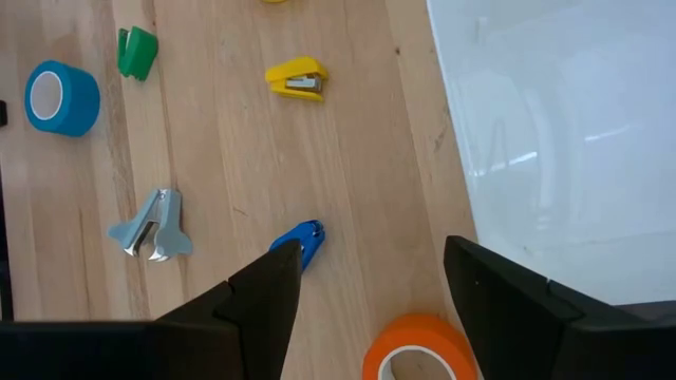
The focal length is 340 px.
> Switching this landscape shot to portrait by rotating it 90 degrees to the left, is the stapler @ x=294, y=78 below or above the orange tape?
below
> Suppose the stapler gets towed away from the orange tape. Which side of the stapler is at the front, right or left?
left
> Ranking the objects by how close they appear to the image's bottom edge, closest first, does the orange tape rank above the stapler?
yes
